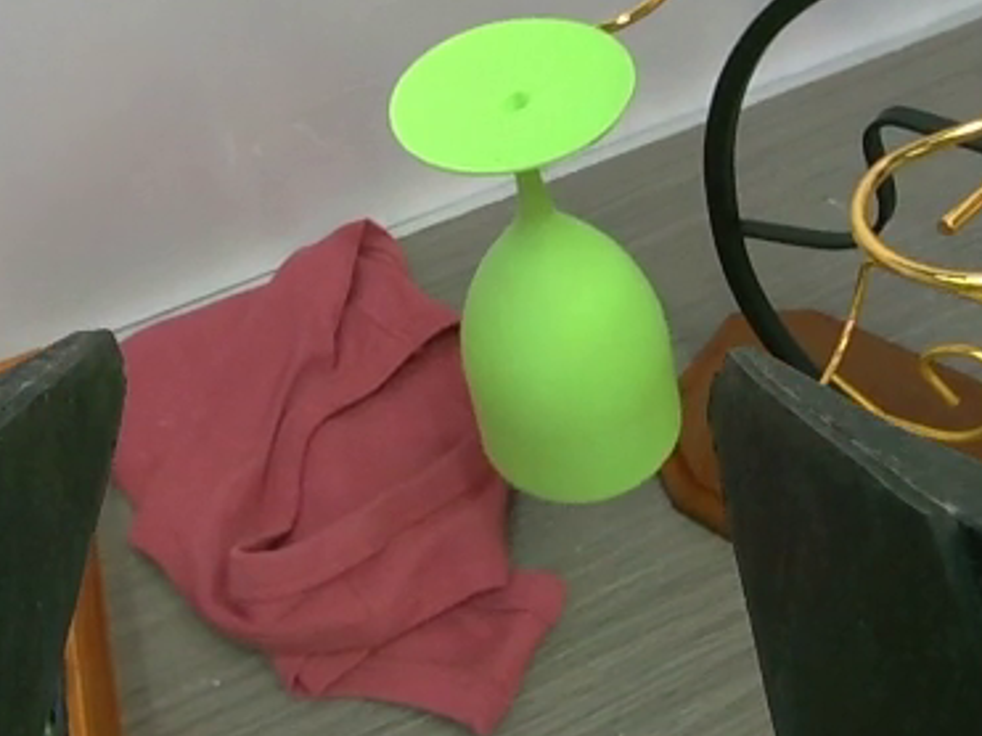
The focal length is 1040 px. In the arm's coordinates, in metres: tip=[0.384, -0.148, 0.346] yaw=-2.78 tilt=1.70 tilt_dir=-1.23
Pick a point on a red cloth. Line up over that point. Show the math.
Red cloth: at (318, 499)
Going straight down, the gripper lands: below the picture
Offset right in the picture: about -0.102 m
Offset up in the picture: about 0.181 m
Picture right, in the arm's axes = (cos(yaw), sin(yaw)) = (cos(-2.78), sin(-2.78)) = (-0.935, -0.354)
Picture up, in the arm's axes = (-sin(yaw), cos(yaw)) = (0.354, -0.935)
Move = offset right * picture right + offset up * picture up = -0.102 * (-0.935, -0.354) + 0.181 * (0.354, -0.935) = (0.159, -0.133) m
Goal = tip + move = (0.384, -0.148) + (0.159, -0.133) = (0.543, -0.281) m
Distance to move = sqrt(0.159^2 + (-0.133)^2) = 0.207 m
Lined up before the move (within 0.02 m)? 0.207 >= 0.02, so no
